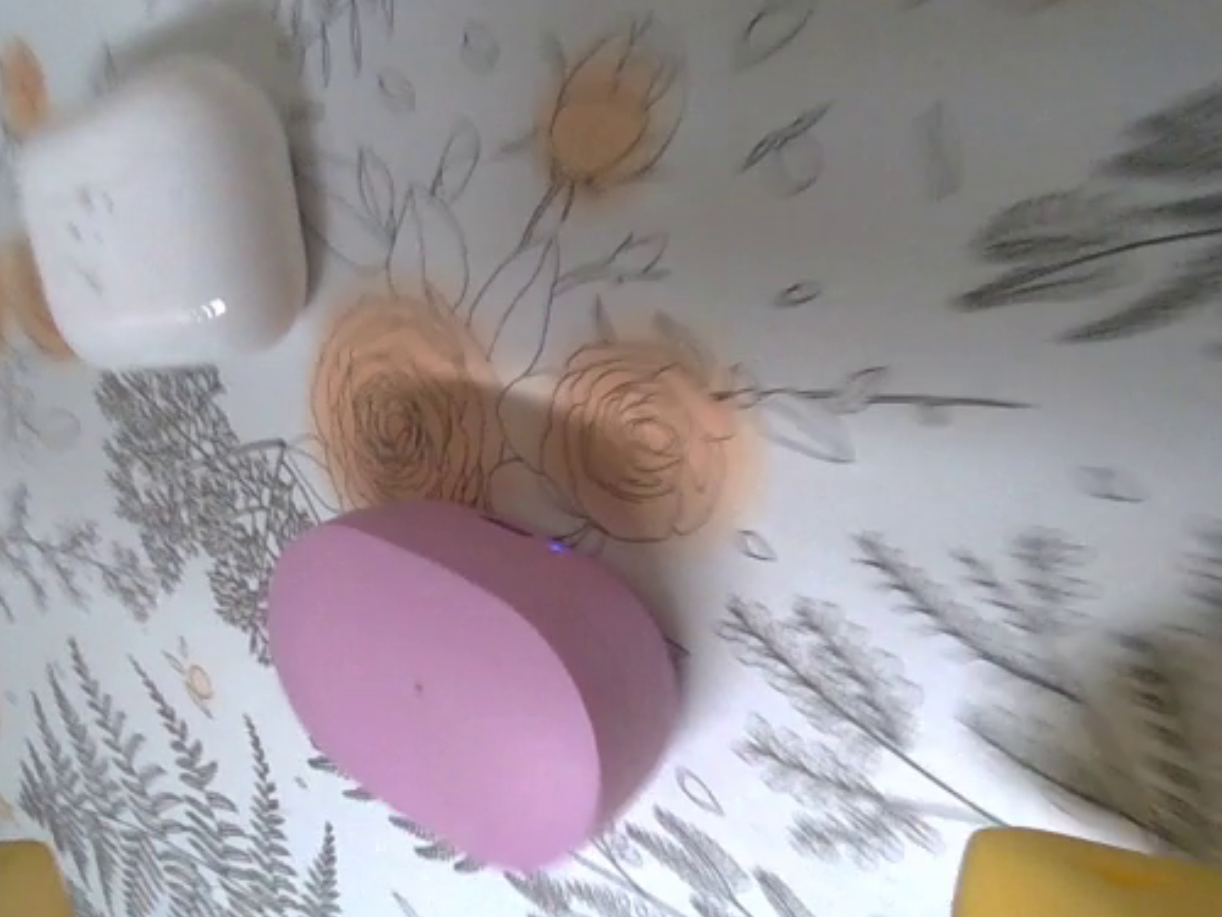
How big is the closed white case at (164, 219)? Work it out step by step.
True size ≈ 4.3 cm
Edges: (127, 78), (202, 362)
Size in the image = √((202 - 127)² + (362 - 78)²) = 294 px
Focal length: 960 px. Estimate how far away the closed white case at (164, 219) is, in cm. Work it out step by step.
Distance = focal length · true size / size in the image = 960 · 4.3 / 294 = 14.0 cm
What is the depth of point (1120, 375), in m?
0.088
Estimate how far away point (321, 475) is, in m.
0.163
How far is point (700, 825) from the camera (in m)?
0.131
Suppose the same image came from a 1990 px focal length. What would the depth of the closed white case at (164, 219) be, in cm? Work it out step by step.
Distance = focal length · true size / size in the image = 1990 · 4.3 / 294 = 29.1 cm
